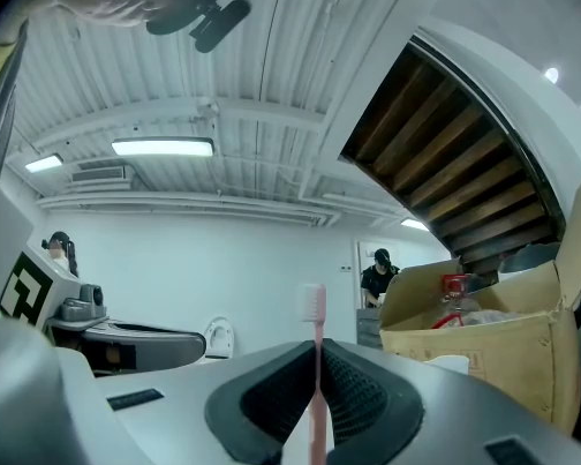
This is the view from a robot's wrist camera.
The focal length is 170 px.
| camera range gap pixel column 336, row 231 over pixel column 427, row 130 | 1.8 m |
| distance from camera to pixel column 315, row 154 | 1.8 m |
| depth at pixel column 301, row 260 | 2.7 m |
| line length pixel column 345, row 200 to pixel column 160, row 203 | 2.6 m |
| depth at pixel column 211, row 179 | 2.5 m |
